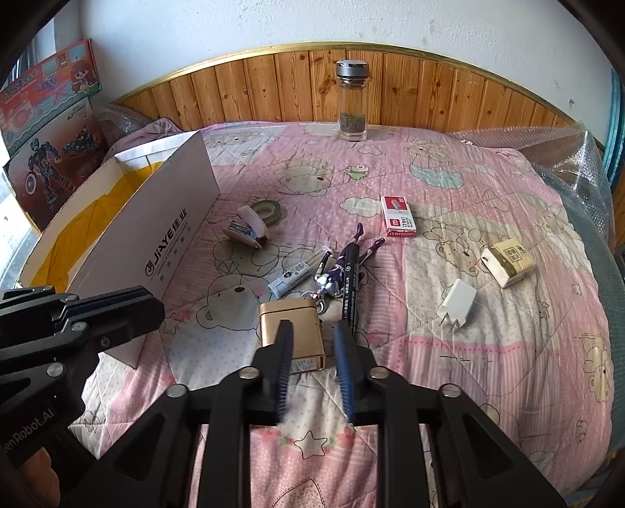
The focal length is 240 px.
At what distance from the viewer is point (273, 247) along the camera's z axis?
0.954 ft

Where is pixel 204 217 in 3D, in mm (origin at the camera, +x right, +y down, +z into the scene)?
(-165, -72, 339)

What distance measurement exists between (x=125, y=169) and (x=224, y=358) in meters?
0.41

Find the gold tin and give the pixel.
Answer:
(291,324)

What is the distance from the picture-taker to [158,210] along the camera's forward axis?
0.738ft

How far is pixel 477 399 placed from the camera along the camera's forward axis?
15.6 cm

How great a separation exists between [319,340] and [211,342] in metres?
0.12

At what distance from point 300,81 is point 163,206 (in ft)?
1.64

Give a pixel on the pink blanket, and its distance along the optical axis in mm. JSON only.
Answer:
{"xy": [468, 351], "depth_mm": 188}

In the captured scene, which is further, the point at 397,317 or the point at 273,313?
the point at 397,317

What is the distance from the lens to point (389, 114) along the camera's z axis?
20.40 inches

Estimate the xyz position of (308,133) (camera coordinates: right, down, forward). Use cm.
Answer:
(-1.0, -31.3, 51.4)

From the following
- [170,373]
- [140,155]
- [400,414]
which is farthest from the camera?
[140,155]

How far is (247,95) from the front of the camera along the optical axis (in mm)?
536

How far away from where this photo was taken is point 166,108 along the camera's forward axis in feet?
1.87

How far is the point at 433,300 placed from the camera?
0.23 m

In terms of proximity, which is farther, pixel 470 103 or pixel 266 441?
pixel 470 103

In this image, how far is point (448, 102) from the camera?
0.44 meters

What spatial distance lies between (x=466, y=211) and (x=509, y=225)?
3.41 inches
